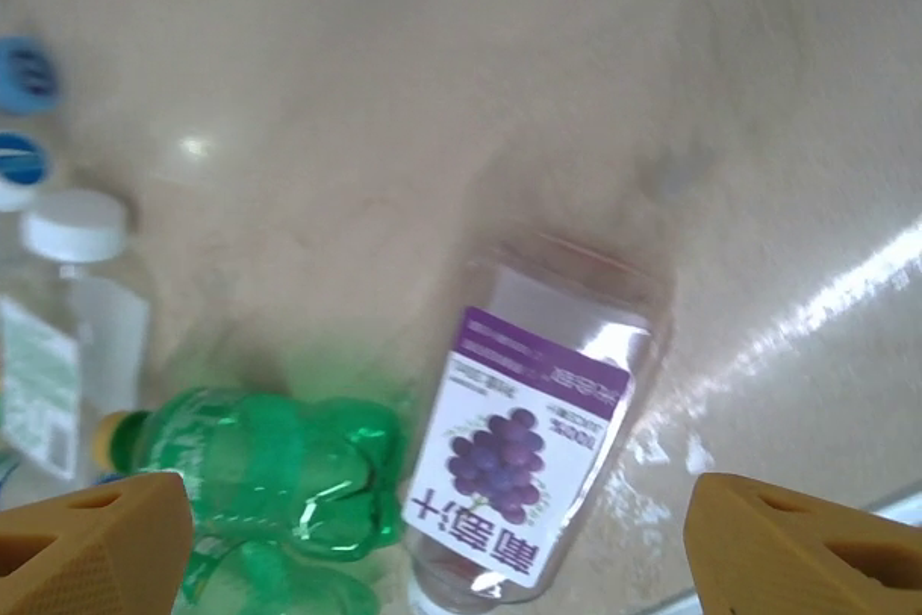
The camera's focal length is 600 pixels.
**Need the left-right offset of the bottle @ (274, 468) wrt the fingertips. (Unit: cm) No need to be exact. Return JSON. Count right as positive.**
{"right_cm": -6}

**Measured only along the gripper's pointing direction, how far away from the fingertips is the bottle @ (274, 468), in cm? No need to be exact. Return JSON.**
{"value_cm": 10}

